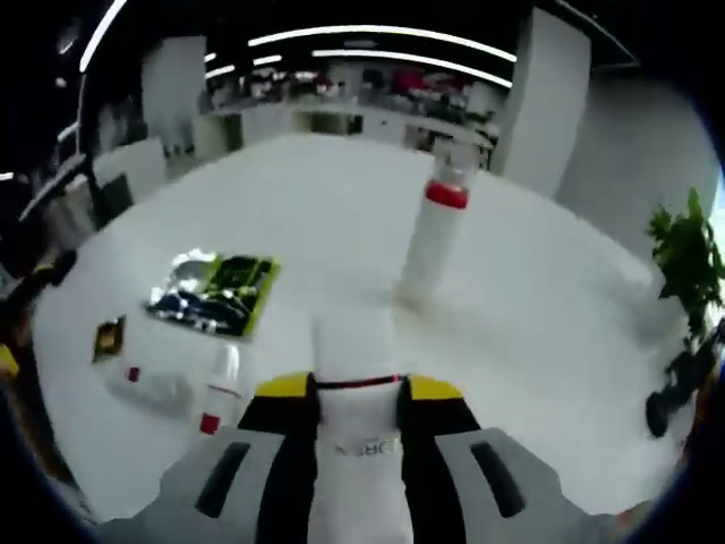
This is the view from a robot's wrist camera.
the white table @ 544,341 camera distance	22.9 cm.
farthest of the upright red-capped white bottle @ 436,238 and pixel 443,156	The upright red-capped white bottle @ 436,238.
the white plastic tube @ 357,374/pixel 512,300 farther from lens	Pixel 512,300.
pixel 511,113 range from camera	177.4 cm.
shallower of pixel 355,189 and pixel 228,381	Pixel 228,381.
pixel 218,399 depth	13.2 cm.
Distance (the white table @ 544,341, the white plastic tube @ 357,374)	27.5 cm.
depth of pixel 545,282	31.6 cm.
